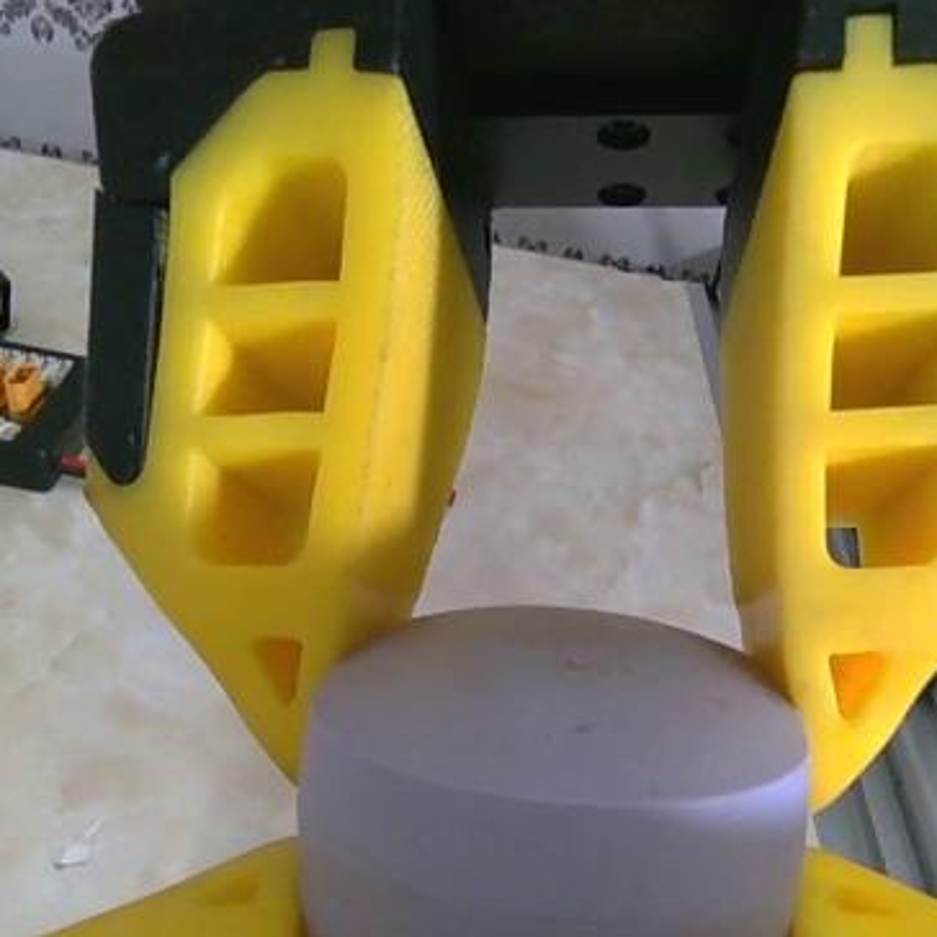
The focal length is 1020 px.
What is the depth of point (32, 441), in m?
0.362
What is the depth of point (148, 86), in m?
0.083
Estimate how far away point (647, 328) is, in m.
0.570
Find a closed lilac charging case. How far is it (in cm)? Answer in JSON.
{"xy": [552, 876], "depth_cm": 6.3}
